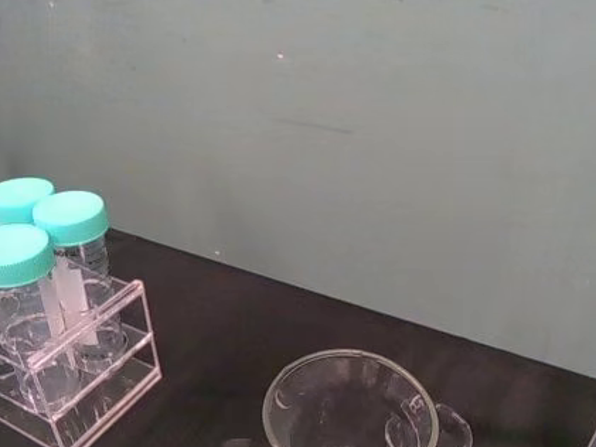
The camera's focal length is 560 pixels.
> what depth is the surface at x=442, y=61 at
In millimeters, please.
661mm from the camera.
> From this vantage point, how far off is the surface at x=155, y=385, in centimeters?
It's about 34.1cm away.
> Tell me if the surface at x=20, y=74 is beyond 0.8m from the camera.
yes
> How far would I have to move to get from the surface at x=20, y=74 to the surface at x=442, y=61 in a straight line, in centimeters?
73.7cm
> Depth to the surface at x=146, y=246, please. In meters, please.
Roughly 0.478m.
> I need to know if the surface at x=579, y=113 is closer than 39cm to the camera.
no
